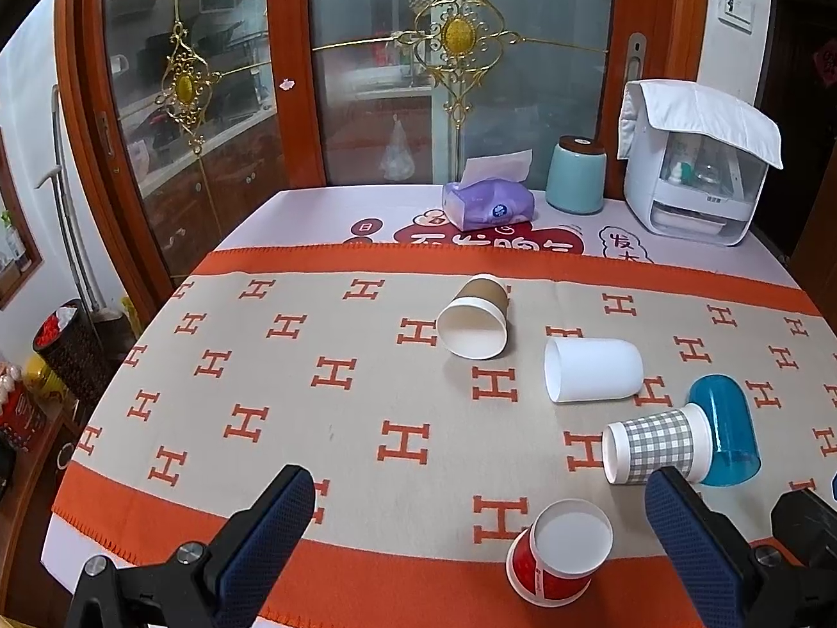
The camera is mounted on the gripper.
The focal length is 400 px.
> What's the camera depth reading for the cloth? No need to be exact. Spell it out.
forty-one centimetres
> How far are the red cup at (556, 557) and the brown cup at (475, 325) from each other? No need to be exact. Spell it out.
twenty-six centimetres
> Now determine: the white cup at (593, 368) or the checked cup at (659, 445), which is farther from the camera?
the white cup
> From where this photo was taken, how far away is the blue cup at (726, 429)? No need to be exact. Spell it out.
thirty centimetres
